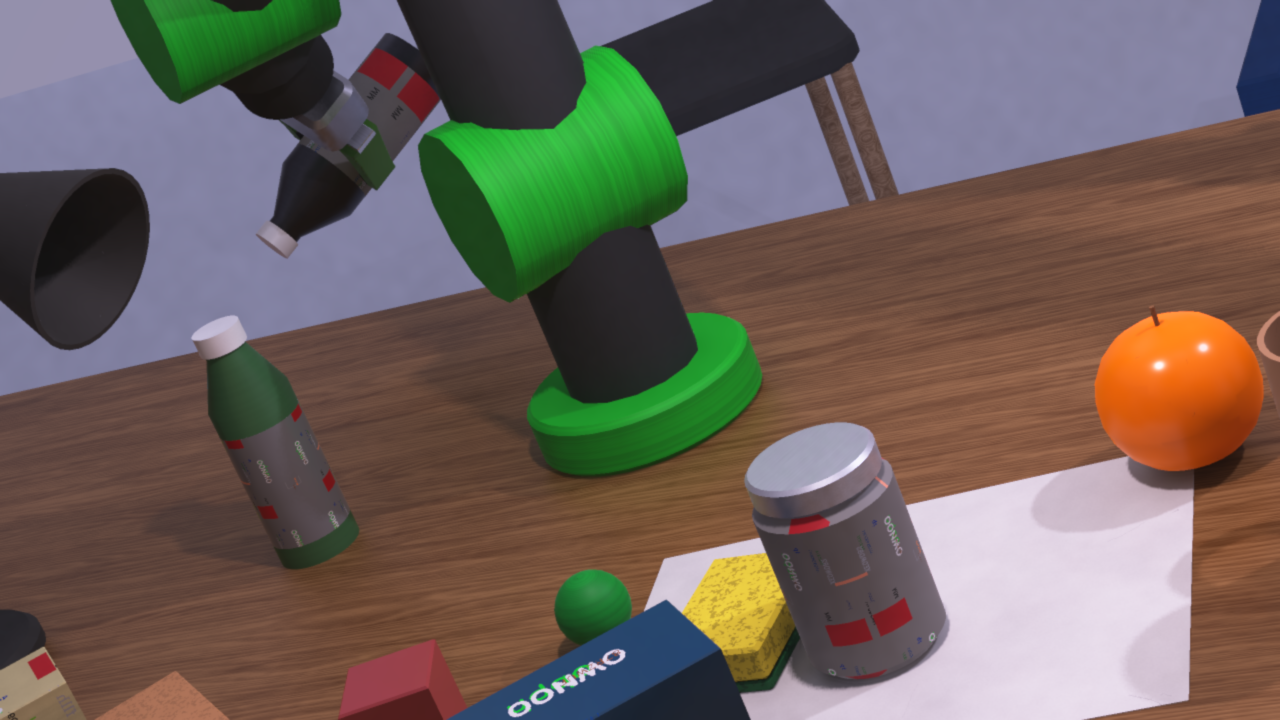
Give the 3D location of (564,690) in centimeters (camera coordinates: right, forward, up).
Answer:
(-3.3, 105.5, -14.6)

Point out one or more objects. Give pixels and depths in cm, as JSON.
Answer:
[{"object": "ball", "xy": [591, 605], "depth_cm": 120.4}]

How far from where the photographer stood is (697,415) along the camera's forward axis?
54.99 inches

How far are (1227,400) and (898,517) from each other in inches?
6.82

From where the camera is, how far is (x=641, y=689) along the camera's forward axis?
1.031 metres

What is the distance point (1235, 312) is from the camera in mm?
1302

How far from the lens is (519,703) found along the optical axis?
1060 millimetres

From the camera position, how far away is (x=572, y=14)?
5.331m

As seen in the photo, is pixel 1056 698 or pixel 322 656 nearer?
pixel 1056 698

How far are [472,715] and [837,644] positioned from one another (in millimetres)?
170

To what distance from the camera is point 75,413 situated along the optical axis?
189.6 centimetres

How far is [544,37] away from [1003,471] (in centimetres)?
35.9

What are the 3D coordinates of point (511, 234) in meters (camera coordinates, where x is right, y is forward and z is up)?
(-0.072, 1.342, 0.071)

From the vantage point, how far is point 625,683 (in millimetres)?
1041

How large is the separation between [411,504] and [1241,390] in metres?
0.560

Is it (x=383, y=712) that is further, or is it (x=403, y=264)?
(x=403, y=264)

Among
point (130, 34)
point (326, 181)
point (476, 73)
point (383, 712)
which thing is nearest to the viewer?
point (383, 712)

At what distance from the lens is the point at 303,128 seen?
1685 mm
